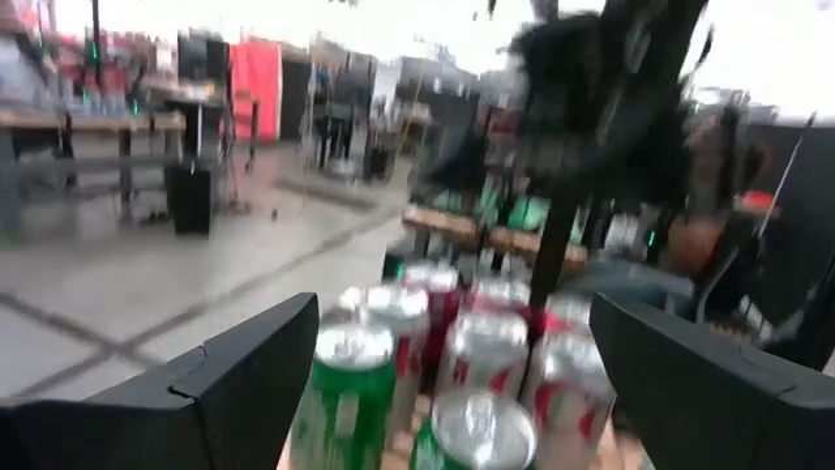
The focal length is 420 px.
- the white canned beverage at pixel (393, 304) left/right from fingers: 3.2cm to the left
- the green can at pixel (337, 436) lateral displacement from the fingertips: 6.1cm to the left
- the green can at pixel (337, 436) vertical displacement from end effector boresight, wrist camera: 14.5cm down
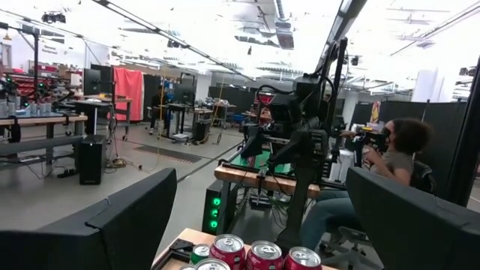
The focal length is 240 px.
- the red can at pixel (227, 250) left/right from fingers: 3.5cm to the left
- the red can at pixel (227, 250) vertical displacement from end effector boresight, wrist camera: 26.6cm down
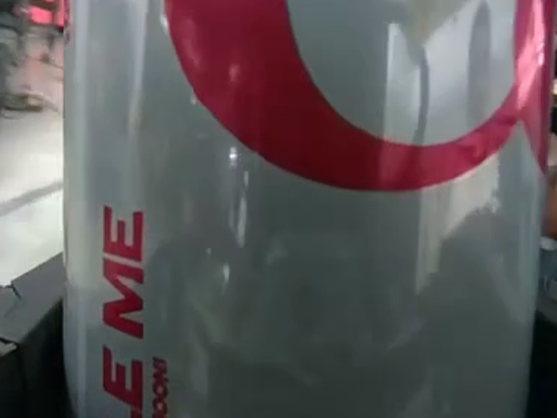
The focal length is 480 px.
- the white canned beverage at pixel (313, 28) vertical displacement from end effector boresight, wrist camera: 5.2cm up
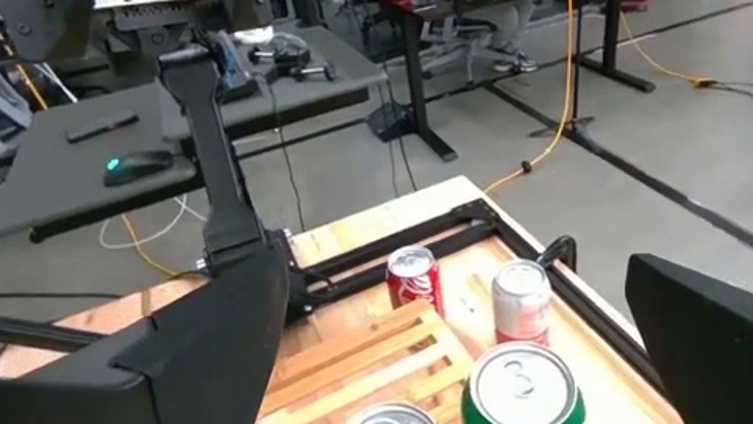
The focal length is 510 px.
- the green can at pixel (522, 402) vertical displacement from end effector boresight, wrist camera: 13.5cm down
